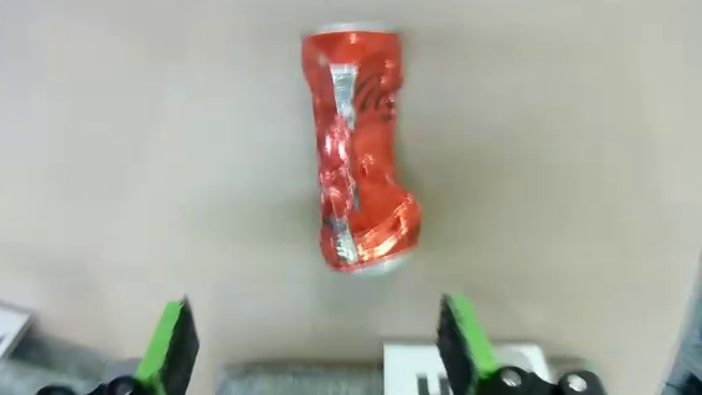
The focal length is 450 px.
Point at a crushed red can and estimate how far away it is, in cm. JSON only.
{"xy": [357, 145], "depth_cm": 22.6}
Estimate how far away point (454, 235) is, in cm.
26.7
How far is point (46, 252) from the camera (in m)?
0.304
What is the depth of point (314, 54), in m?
0.218
